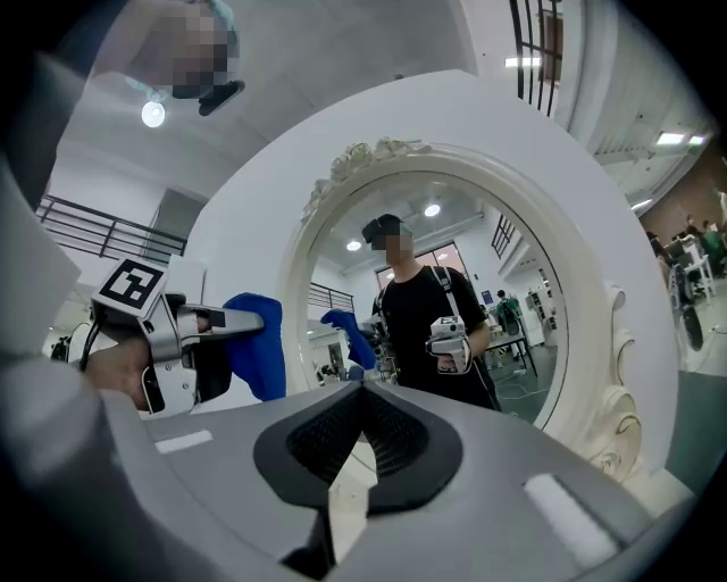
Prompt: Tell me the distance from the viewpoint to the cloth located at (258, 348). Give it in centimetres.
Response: 18.6 cm

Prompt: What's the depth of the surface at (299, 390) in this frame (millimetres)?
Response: 310 mm

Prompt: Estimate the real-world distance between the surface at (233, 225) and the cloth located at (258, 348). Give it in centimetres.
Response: 93.3 cm

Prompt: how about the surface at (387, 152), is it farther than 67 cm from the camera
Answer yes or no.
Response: No

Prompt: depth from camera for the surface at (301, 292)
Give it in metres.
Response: 0.378 m

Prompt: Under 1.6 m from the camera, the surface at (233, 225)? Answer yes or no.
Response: Yes

